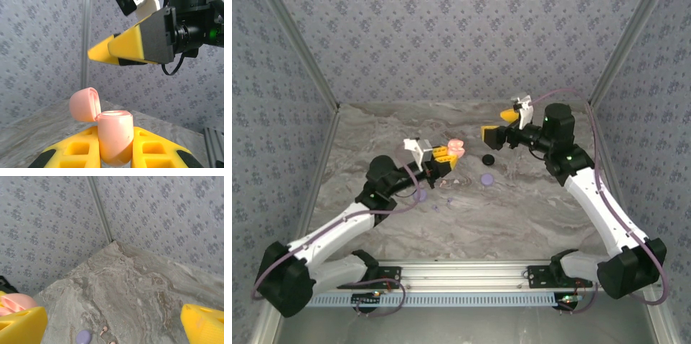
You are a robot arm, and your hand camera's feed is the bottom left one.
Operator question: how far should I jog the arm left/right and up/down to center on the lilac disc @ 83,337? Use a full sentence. To point right at the lilac disc @ 83,337, I need to shift 9.2cm left and 33.8cm down.
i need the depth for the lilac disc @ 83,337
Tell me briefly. The depth at the lilac disc @ 83,337 is 43.4cm.
